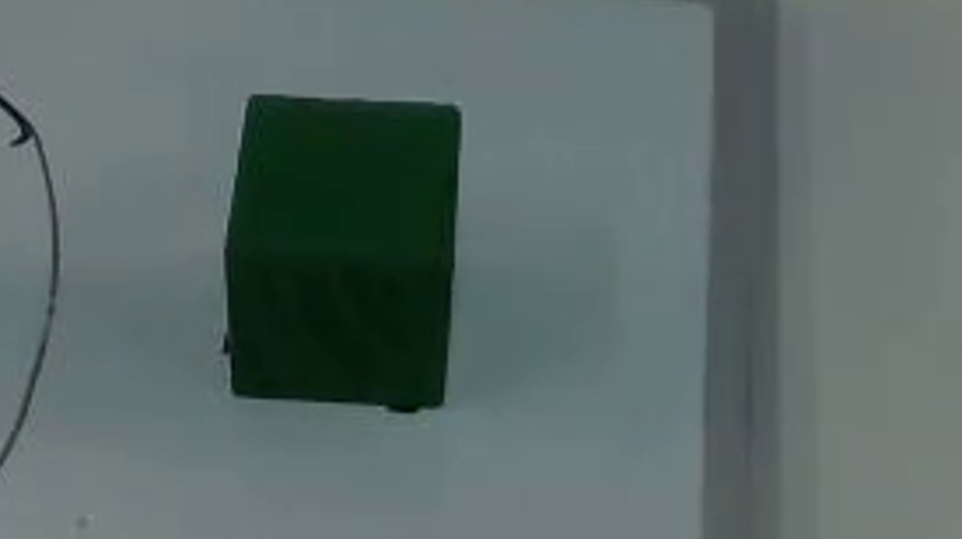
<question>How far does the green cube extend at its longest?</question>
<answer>About 6.7 cm.</answer>
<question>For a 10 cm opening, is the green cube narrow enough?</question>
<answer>Yes.</answer>
